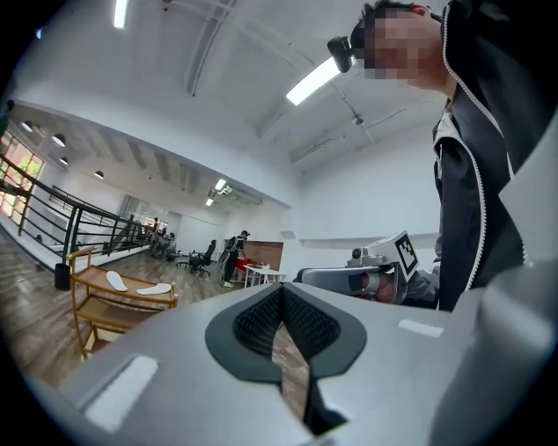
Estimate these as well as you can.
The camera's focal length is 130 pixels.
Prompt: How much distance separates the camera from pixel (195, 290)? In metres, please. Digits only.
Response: 2.336

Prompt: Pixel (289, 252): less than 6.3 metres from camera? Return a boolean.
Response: True

